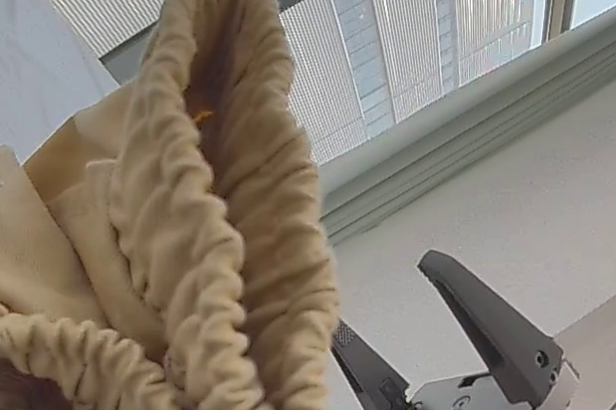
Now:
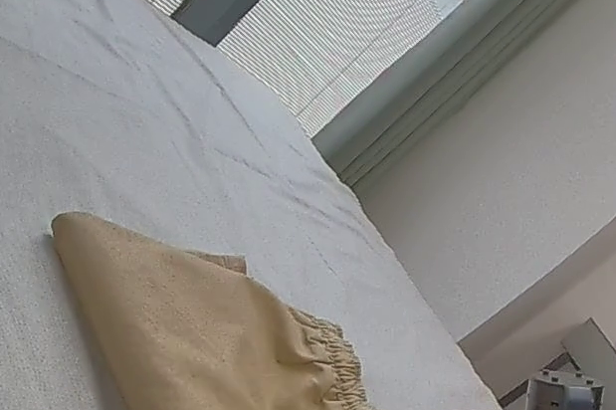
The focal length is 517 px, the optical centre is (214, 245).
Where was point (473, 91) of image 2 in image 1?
[383, 217]
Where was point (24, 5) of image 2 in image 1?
out of view
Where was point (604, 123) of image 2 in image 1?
[507, 275]
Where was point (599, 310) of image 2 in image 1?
out of view
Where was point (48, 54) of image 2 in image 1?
out of view
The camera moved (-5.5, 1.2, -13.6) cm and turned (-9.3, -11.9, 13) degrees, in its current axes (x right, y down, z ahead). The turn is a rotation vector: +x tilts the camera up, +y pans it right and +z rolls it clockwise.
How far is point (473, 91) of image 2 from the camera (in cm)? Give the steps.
In image 1: (383, 217)
Lens distortion: too large to triangulate
Estimated depth ≈ 195.6 cm
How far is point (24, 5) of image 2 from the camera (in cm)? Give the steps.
In image 1: out of view, so can't triangulate
Estimated depth ≈ 55.7 cm
